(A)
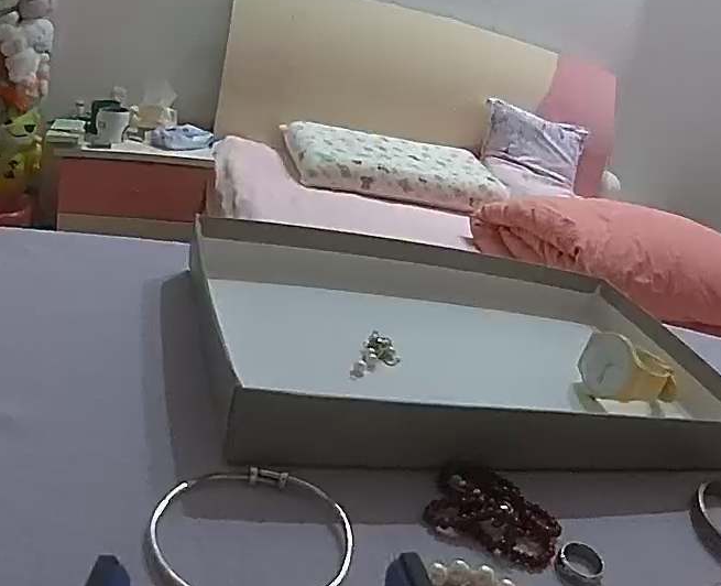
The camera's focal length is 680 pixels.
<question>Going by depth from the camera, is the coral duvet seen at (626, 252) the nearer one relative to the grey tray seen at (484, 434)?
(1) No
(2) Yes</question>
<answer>(1)</answer>
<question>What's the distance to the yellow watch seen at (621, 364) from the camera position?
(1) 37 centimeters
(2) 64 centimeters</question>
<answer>(1)</answer>
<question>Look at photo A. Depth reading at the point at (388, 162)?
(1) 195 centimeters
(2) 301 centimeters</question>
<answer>(1)</answer>
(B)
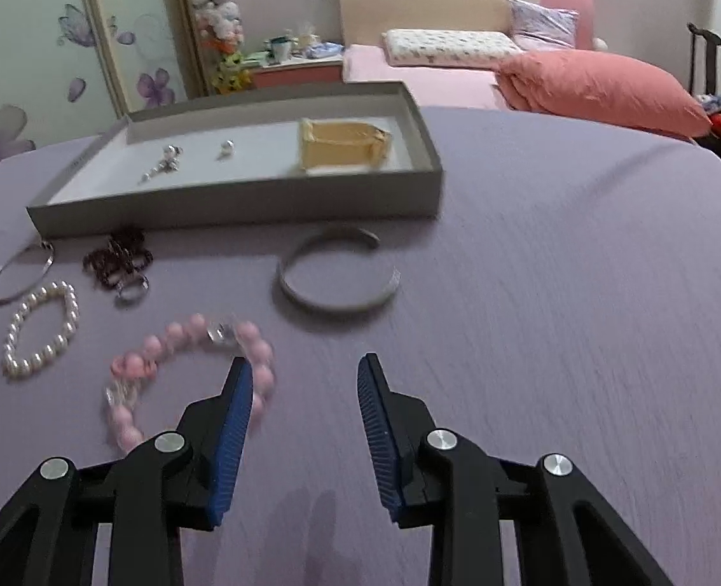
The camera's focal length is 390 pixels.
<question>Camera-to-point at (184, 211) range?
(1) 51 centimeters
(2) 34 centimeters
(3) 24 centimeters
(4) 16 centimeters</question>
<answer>(3)</answer>
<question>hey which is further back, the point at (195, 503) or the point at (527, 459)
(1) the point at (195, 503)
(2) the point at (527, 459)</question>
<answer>(2)</answer>
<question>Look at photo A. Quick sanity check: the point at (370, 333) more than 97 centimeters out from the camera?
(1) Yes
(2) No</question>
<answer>(2)</answer>
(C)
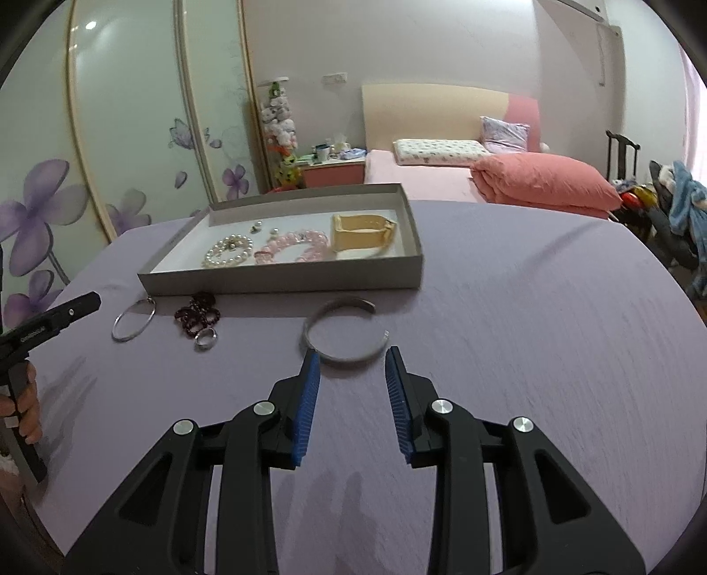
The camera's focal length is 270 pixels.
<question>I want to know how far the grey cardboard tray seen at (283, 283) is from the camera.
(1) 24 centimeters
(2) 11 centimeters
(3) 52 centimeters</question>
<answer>(1)</answer>
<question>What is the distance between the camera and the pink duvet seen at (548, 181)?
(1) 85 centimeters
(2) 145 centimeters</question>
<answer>(1)</answer>
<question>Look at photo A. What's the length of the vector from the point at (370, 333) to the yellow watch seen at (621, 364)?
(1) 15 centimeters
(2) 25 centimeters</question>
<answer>(1)</answer>
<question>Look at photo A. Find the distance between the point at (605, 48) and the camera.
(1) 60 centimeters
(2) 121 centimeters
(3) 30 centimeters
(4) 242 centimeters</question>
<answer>(4)</answer>
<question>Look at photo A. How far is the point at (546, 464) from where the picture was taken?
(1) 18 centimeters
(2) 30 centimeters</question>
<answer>(2)</answer>
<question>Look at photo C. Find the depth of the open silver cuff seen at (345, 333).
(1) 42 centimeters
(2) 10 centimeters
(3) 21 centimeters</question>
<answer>(3)</answer>
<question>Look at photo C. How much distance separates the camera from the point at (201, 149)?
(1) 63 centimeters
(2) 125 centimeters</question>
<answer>(2)</answer>
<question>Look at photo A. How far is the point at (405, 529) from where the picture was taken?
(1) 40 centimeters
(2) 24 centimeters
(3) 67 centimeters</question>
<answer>(2)</answer>
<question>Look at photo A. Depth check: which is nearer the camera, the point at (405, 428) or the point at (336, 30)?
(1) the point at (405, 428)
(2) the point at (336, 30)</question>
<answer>(1)</answer>
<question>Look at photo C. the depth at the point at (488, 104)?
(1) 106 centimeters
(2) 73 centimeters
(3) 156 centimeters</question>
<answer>(3)</answer>
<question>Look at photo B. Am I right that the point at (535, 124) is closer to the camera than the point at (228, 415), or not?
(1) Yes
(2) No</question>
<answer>(2)</answer>
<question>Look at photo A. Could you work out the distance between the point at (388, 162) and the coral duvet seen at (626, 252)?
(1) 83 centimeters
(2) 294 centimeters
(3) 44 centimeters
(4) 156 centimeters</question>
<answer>(1)</answer>
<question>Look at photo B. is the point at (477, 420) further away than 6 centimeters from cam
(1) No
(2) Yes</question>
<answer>(2)</answer>
